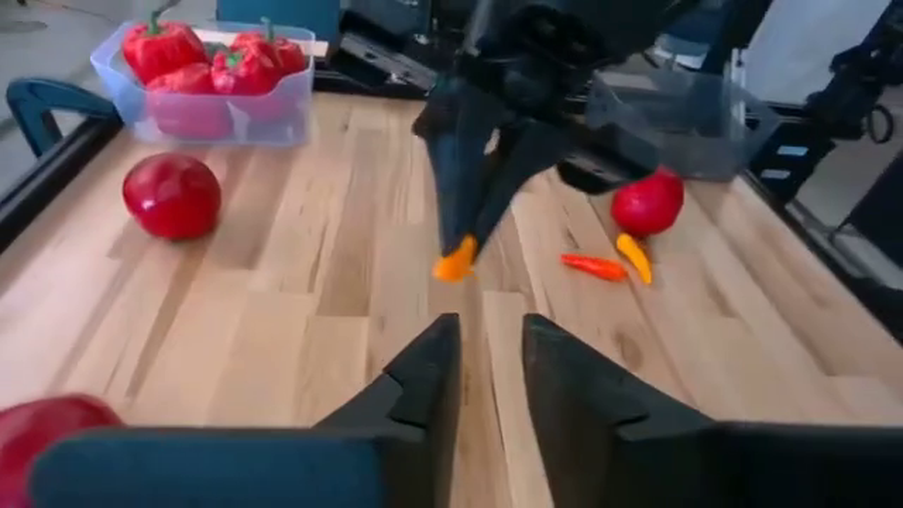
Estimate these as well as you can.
Question: If the gripper visits the red tomato at [171, 188] and then comes home, is the outward part of the trip rightward as seen from the wrist camera?
Answer: no

Question: Counting pixel columns from the left edge, does the small red pepper at [607, 268] sit in a lower-numbered column than the red tomato at [171, 188]?
Answer: no

